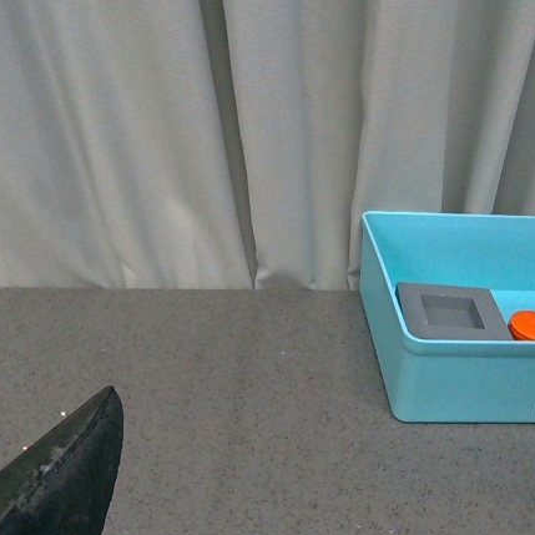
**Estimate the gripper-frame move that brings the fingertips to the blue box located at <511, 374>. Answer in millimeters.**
The gripper should go 182 mm right, 184 mm down and 243 mm forward.

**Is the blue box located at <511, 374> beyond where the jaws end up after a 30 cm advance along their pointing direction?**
No

